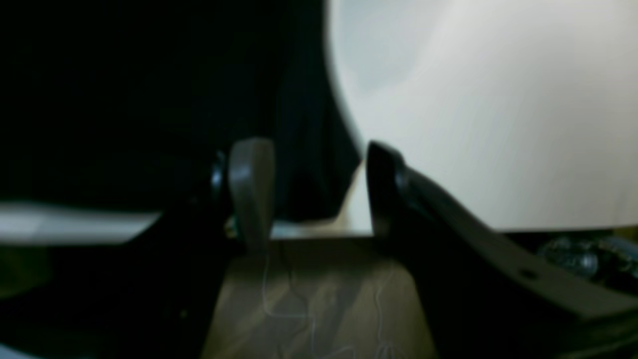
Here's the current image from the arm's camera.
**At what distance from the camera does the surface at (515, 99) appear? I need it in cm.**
21.7 cm.

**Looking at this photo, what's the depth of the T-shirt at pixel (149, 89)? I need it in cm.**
14.9 cm.

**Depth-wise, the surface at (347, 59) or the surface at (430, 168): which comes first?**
The surface at (347, 59).

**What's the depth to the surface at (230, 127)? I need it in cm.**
16.8 cm.

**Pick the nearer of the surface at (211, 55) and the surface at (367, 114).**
The surface at (211, 55).

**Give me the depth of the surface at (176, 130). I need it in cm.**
15.9 cm.

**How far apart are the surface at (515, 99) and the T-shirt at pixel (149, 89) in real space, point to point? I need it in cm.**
26.0 cm.

